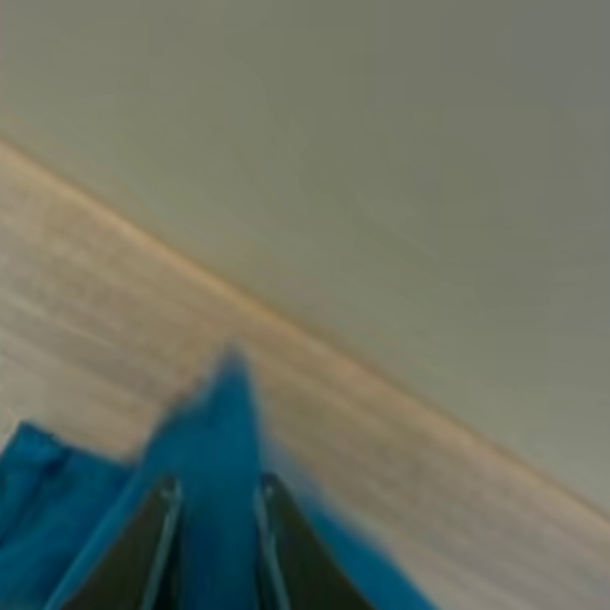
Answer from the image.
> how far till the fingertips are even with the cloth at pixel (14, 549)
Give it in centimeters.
8.7 centimeters from the fingertips.
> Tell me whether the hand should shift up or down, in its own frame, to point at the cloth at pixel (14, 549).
You'd move down.
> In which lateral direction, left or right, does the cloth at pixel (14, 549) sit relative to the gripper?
From what I can see, left.
